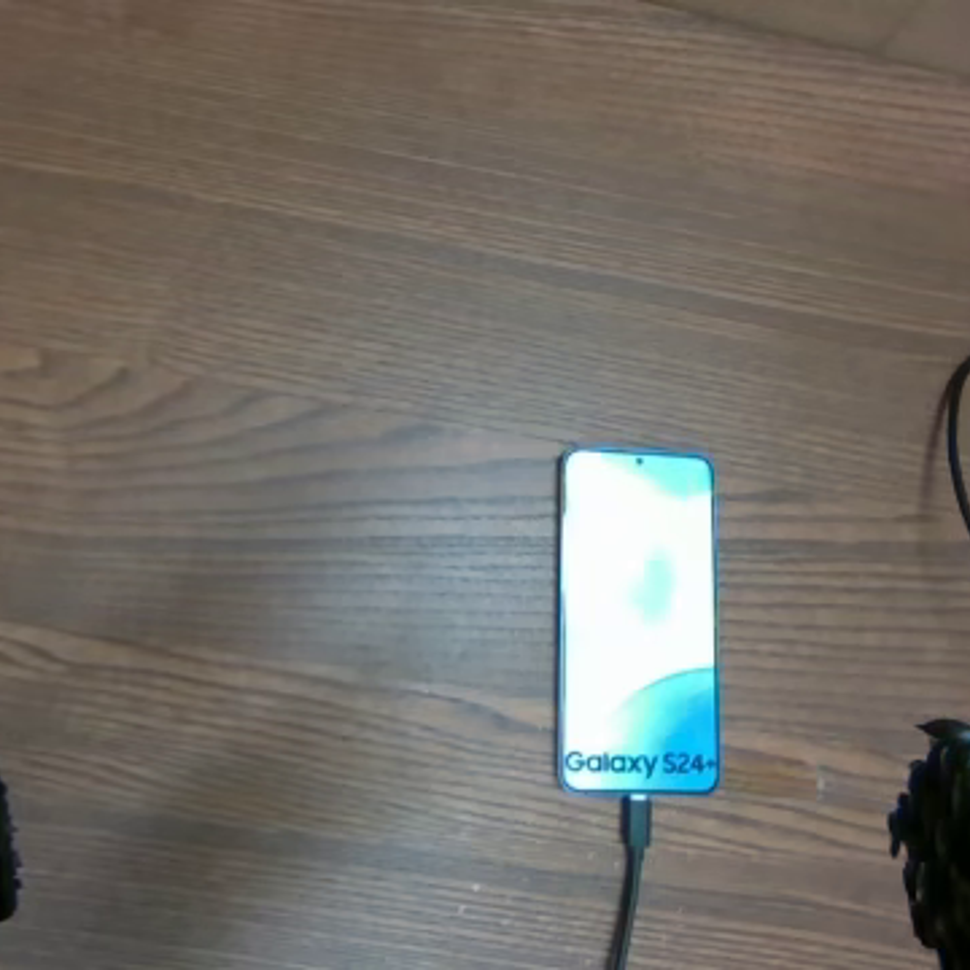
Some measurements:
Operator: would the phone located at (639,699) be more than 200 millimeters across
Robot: no
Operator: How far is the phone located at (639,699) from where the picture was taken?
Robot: 39.8 centimeters
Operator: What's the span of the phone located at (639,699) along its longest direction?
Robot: 15.6 centimeters
